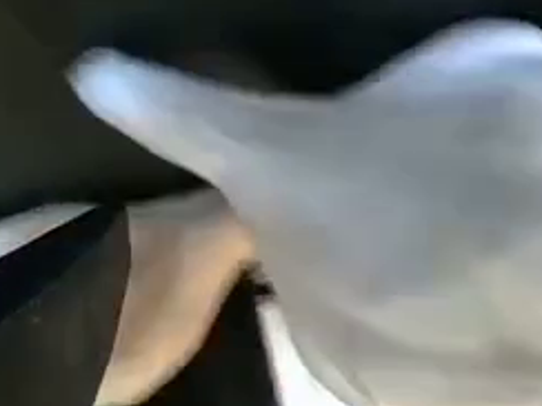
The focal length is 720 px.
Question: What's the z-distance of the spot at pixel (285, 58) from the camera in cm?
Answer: About 10.1 cm

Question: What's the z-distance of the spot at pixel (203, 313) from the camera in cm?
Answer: About 14.6 cm

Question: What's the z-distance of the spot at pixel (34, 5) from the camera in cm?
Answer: About 7.7 cm

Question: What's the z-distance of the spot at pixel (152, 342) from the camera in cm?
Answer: About 14.1 cm

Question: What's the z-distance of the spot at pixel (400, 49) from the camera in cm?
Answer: About 10.5 cm

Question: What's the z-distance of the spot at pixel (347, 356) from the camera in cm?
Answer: About 10.0 cm

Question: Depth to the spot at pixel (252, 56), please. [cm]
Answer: About 9.9 cm

